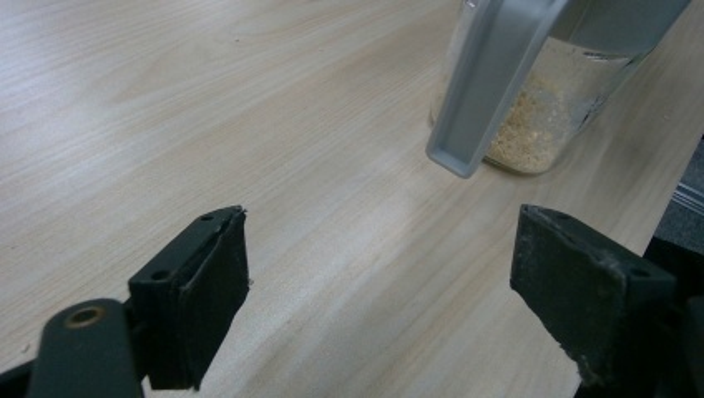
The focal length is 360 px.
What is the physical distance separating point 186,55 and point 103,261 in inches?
5.50

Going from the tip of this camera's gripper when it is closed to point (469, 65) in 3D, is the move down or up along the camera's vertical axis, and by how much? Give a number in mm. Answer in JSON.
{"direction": "up", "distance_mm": 53}

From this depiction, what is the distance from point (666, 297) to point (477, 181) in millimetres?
120

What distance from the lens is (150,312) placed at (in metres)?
0.063

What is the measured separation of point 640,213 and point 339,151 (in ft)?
0.489

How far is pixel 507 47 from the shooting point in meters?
0.112

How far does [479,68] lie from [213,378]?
13.5 centimetres

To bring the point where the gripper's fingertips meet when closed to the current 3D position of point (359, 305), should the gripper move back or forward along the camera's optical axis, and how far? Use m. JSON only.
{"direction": "forward", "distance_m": 0.022}

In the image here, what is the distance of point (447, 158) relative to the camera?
0.479 feet

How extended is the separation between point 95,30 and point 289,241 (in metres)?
0.203

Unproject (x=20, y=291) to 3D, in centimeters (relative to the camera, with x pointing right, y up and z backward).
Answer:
(-11.9, -3.3, -12.9)

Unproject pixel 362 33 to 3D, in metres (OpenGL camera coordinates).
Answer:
(0.007, 0.116, -0.251)

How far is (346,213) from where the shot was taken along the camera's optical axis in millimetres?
160

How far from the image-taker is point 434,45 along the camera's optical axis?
0.819 ft

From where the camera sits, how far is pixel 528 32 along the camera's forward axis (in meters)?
0.107

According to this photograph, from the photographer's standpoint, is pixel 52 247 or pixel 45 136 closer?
pixel 52 247

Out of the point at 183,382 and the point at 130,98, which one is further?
the point at 130,98

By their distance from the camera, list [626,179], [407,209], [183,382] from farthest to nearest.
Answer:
[626,179]
[407,209]
[183,382]

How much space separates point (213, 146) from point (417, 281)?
0.116m

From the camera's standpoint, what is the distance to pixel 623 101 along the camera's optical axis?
0.226 m

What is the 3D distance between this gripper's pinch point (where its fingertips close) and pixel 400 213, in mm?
51

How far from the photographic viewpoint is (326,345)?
126 mm

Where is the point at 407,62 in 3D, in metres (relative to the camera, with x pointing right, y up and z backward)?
(0.036, 0.089, -0.234)

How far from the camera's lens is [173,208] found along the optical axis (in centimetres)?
15.4

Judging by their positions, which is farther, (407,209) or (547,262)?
(407,209)

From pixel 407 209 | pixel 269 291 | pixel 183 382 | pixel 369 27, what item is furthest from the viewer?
pixel 369 27

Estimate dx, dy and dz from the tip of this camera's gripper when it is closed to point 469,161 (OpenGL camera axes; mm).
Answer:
(36, 22, -28)
